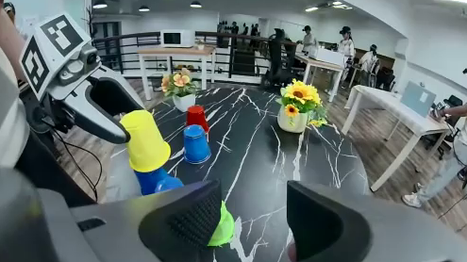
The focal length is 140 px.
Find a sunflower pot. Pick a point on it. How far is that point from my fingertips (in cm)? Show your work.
Where the fingertips would meet: pixel (244, 178), depth ~ 10.7 cm
Sunflower pot: pixel (291, 123), depth ~ 43.8 cm
Forward = object depth - fingertip depth = 43.8 - 10.7 = 33.1 cm
Right of the fingertips ~ 12.6 cm
Down from the fingertips ~ -1.3 cm
Total distance = sqrt(forward**2 + right**2 + down**2) = sqrt(33.1**2 + 12.6**2 + (-1.3)**2) = 35.4 cm
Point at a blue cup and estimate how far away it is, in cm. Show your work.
Position in the image: (194, 136)
Opposite edges: (184, 144), (207, 143)
Apparent size = sqrt((207 - 184)**2 + (144 - 143)**2) = 23 px
Real size ~ 5.5 cm
Depth = focal length * real size / apparent size = 140 * 5.5 / 23 = 33.5 cm
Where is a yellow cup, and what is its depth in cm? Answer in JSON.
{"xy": [148, 149], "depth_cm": 17.8}
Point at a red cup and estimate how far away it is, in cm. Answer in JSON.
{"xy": [196, 117], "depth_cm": 40.0}
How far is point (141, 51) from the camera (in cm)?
159.8
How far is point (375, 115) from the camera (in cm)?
268.8
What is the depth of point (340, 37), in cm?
466.6
